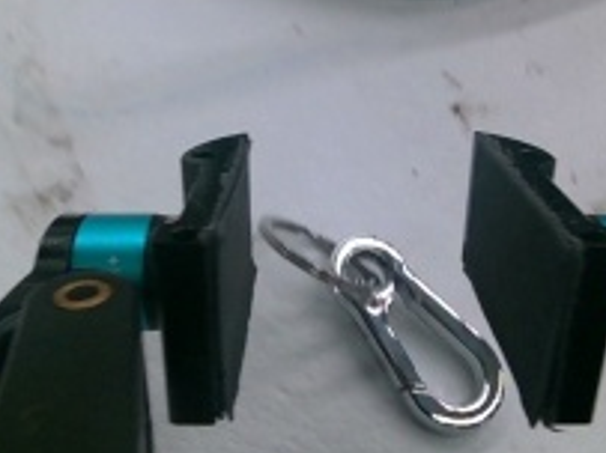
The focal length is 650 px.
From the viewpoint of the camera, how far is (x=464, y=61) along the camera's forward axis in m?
0.21

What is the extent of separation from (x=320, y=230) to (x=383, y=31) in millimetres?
86

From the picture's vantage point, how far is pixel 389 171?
17.5 cm

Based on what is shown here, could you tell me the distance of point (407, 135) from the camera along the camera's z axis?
0.604 feet

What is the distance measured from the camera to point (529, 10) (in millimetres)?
234

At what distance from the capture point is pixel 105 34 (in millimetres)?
187

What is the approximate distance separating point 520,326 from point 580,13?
192 millimetres

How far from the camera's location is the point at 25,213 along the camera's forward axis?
0.486 ft

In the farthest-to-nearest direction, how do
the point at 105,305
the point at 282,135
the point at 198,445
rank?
the point at 282,135, the point at 198,445, the point at 105,305

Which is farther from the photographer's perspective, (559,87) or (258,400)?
(559,87)

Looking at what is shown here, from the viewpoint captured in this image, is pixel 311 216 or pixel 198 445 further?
pixel 311 216

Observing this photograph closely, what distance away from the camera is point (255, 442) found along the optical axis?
0.13m

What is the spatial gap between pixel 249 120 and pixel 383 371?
0.08m

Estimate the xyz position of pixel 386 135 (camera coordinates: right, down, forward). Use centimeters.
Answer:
(2.4, -2.6, 18.3)

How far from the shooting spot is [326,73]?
0.634 feet

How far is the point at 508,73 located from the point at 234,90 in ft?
0.30

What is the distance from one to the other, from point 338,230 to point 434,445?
5.3cm

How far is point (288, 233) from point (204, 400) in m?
0.08

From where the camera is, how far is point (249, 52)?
7.61 inches

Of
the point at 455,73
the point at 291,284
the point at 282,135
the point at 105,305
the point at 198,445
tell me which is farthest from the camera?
the point at 455,73

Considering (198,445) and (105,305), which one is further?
(198,445)

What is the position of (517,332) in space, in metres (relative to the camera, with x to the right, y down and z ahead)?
(0.030, 0.014, 0.090)

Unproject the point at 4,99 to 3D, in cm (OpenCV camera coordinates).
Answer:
(-7.8, -3.3, 16.6)
